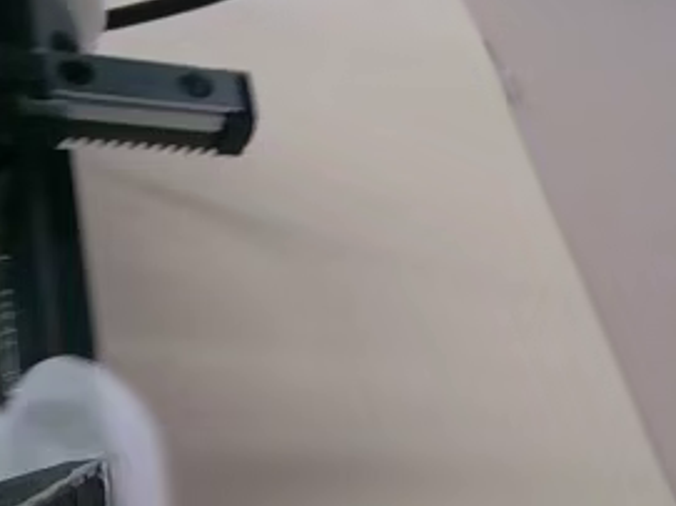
How far from the camera would you say the spot at (x=470, y=36) is? No need to be exact. Somewhere near 44 cm.
Measured from the camera, is the spot at (x=614, y=262) farther than the spot at (x=71, y=21)? Return a boolean. True
Could you estimate how far the spot at (x=6, y=138) is from the camera? No need to be exact. Around 15 cm.
Is the spot at (x=113, y=68) nearer to the point the photo was taken from than the spot at (x=517, y=282)? Return a boolean. True
Does the spot at (x=153, y=504) fall at a range of less than 9 cm from the camera? Return a boolean. False
